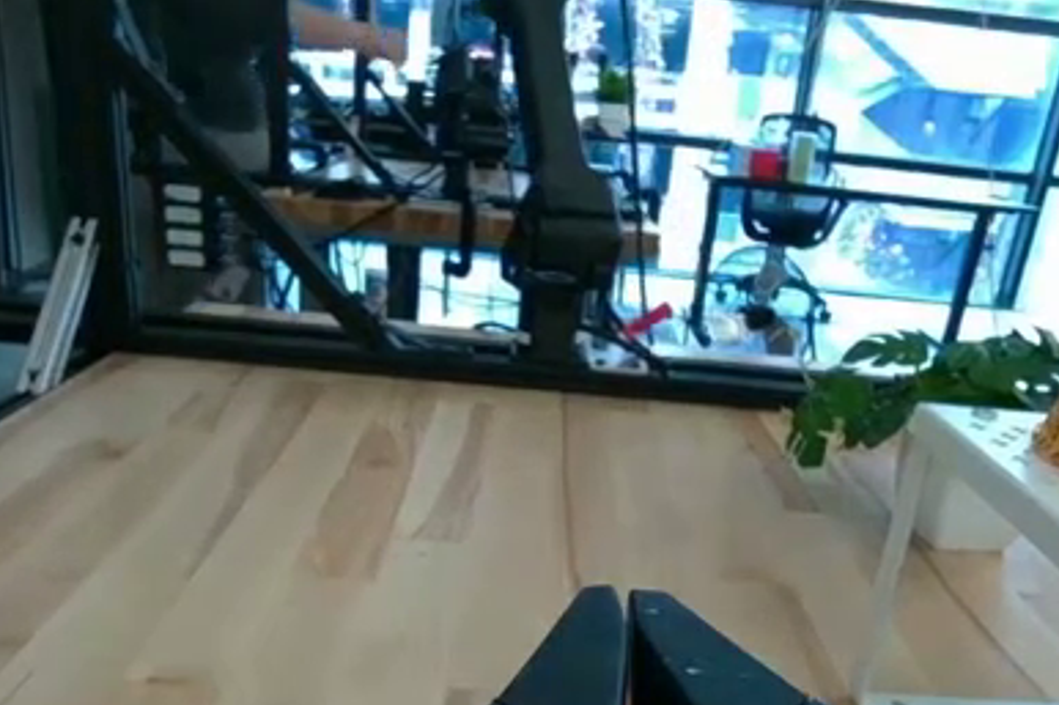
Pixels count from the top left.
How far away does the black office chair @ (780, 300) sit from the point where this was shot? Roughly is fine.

About 344 centimetres from the camera.

